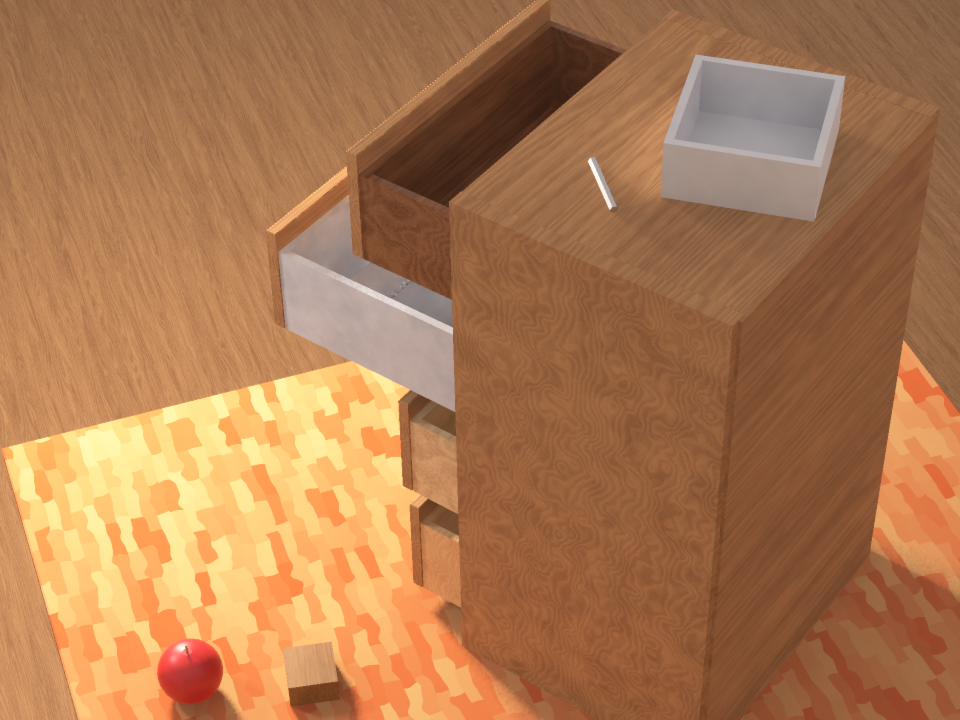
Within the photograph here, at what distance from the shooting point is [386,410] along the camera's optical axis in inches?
100.20

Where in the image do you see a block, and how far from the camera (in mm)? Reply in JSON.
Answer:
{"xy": [311, 674], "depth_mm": 2216}

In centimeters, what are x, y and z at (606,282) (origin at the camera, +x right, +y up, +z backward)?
(10.6, 6.5, -181.9)

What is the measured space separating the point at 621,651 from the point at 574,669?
0.08 metres

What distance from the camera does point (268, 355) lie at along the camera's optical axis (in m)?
3.87

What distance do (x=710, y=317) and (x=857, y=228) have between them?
215mm

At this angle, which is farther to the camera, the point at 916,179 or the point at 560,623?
the point at 560,623

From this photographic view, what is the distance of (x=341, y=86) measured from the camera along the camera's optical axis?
447.3 cm

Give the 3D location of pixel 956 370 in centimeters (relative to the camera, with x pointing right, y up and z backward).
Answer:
(83.6, -1.8, -381.2)

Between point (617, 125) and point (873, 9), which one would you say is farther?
point (873, 9)

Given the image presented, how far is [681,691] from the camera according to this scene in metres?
2.09

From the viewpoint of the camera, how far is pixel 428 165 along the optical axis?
206.5cm

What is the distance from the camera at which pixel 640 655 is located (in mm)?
2096

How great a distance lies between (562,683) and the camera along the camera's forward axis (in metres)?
2.21

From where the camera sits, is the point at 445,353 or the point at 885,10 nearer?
the point at 445,353

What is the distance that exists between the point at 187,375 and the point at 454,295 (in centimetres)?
194.4

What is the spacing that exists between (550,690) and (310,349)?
1.73 metres

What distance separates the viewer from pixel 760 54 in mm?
2041

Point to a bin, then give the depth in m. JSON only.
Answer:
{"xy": [754, 125], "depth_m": 1.954}
